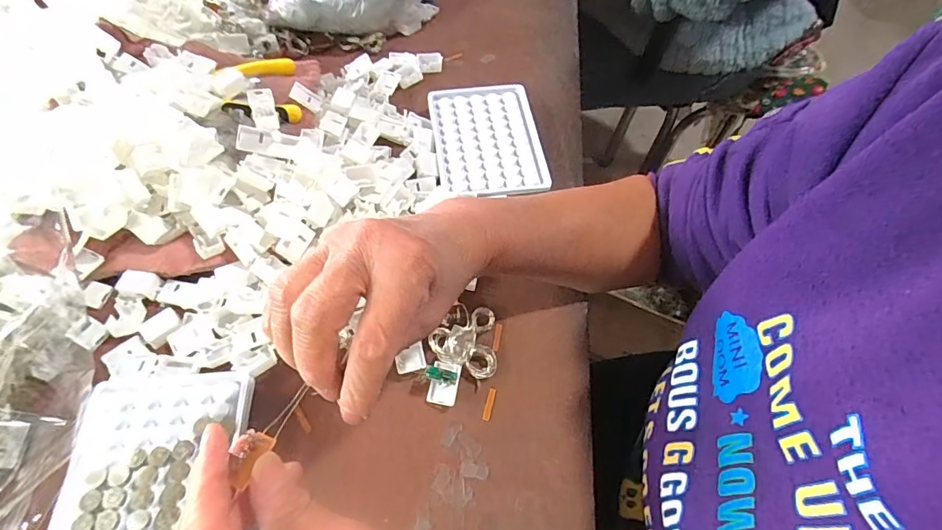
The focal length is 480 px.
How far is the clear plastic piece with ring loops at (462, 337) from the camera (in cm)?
34.4
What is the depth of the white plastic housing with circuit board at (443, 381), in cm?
32.8
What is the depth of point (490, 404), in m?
0.32
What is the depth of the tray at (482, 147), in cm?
45.0
